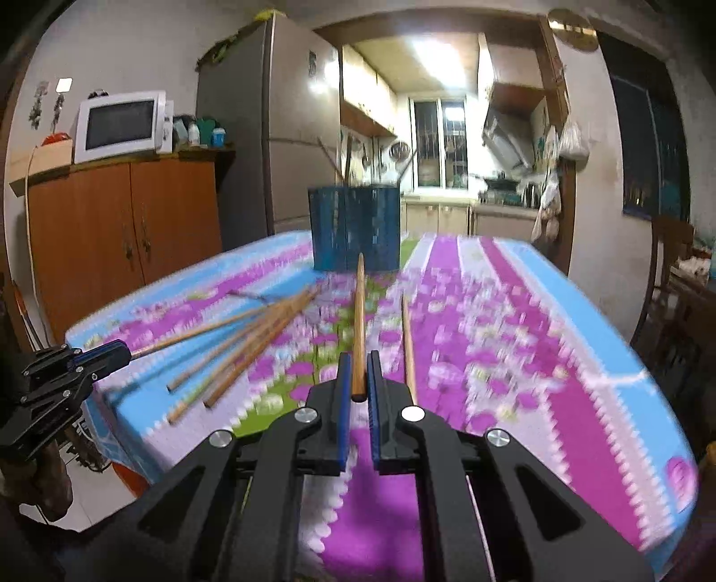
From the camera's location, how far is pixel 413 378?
0.619 ft

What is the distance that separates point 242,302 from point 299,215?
0.912 m

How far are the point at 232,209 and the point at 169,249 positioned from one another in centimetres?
37.3

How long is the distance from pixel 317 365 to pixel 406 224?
3.205 metres

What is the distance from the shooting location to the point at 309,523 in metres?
0.092

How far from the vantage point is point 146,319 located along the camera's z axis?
298mm

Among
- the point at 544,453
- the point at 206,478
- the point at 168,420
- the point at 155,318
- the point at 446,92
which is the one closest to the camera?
the point at 206,478

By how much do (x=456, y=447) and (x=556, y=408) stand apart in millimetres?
148

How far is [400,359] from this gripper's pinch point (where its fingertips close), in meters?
0.095

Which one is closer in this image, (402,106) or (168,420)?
(168,420)

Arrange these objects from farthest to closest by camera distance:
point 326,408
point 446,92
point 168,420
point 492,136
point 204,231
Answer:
point 446,92, point 492,136, point 204,231, point 168,420, point 326,408

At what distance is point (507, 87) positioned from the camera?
4.085 feet

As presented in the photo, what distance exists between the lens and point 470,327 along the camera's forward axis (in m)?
0.259

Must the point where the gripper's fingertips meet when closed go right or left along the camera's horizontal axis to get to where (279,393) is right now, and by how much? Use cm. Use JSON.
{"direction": "left", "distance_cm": 5.8}

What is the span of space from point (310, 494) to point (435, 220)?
3.268 m

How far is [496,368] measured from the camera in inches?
7.65

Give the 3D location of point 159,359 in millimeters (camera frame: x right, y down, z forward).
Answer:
(-198, 63, 215)

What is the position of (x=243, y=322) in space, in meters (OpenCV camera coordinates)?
(-0.129, 0.029, 0.288)

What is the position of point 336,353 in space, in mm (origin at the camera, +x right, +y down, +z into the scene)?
(-19, 48, 230)

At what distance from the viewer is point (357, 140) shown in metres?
2.929

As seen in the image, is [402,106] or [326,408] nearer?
[326,408]

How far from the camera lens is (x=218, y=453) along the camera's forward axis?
53 mm

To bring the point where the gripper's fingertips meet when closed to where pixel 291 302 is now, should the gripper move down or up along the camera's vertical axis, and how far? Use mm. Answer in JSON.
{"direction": "up", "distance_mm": 29}

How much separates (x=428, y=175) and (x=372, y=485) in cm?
386.7

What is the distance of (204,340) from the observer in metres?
0.253

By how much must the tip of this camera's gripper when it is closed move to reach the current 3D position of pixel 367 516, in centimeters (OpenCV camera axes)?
(0.3, 6.5, -3.3)
